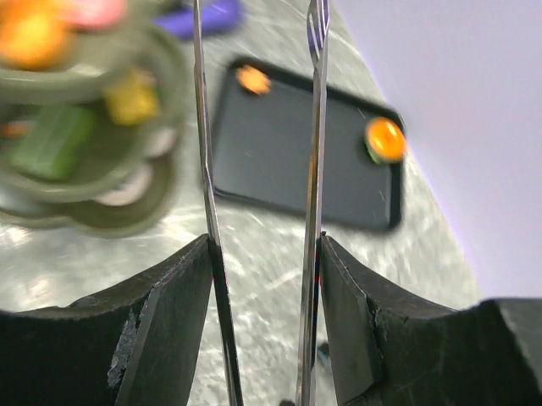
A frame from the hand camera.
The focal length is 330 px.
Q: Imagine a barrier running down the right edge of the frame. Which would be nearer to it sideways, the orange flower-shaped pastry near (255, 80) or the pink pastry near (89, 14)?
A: the orange flower-shaped pastry
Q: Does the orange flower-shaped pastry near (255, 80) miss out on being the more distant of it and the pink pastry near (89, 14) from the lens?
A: no
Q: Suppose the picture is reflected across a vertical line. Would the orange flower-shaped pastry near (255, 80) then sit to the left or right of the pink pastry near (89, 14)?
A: left
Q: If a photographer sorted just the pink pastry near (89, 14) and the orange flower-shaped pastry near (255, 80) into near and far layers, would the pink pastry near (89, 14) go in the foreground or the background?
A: the foreground
